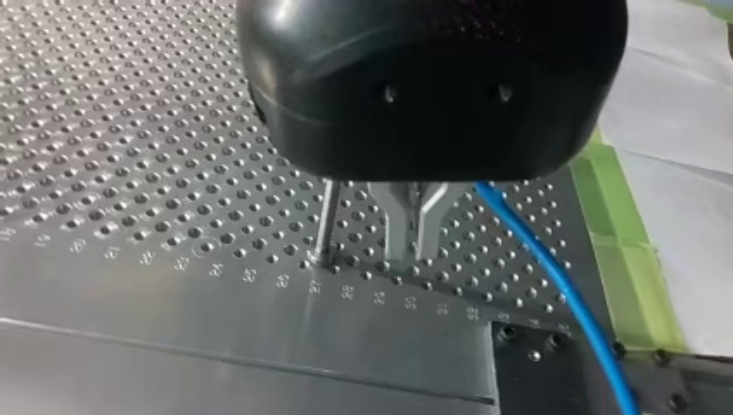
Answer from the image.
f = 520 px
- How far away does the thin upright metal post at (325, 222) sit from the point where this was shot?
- 31 cm
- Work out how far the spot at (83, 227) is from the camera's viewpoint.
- 32 cm
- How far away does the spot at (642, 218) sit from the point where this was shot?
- 42 cm
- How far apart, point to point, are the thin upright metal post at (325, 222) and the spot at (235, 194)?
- 8 cm
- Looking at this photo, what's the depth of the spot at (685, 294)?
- 37 cm
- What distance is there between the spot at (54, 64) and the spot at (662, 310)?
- 49 cm
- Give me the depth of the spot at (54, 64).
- 41 cm
